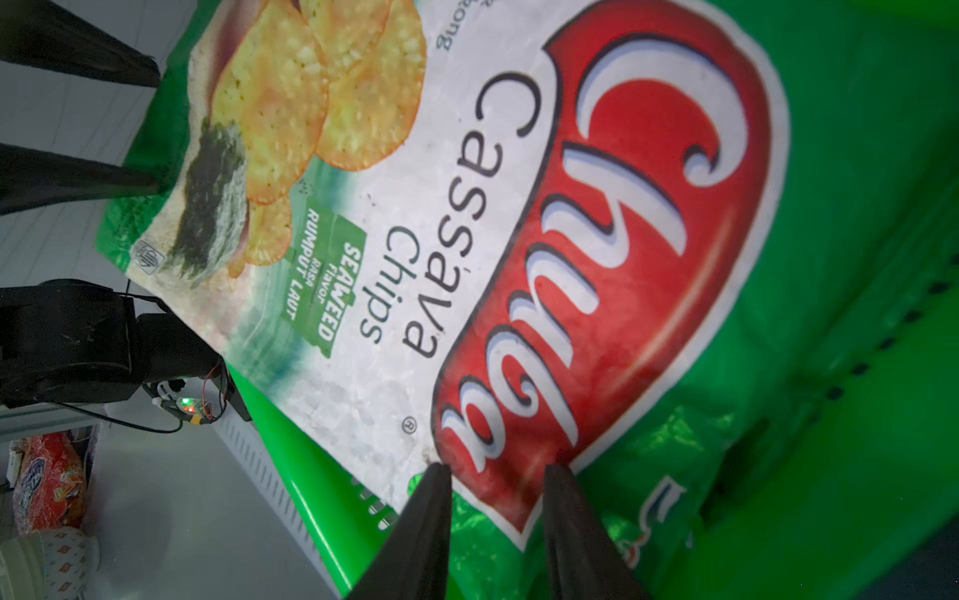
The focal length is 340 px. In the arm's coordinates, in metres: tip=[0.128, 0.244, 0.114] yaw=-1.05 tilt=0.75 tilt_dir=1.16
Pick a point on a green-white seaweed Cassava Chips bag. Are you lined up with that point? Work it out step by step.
Green-white seaweed Cassava Chips bag: at (521, 232)
Going straight down, the gripper lands at: (510, 470)
Offset right in the picture ~ 0.010 m
Offset up in the picture ~ 0.067 m
Picture right, in the arm's axes = (cos(yaw), sin(yaw)) = (cos(-1.05), sin(-1.05)) = (0.498, -0.867)
Picture up, in the arm's axes = (-sin(yaw), cos(yaw)) = (0.867, 0.498)
Move = offset right * picture right + offset up * picture up = 0.010 * (0.498, -0.867) + 0.067 * (0.867, 0.498) = (0.063, 0.025) m
Goal = tip + move = (0.128, 0.244) + (0.063, 0.025) = (0.191, 0.269) m
Distance to move = sqrt(0.063**2 + 0.025**2) = 0.068 m
Lined up (within 0.02 m)? 0.068 >= 0.02, so no
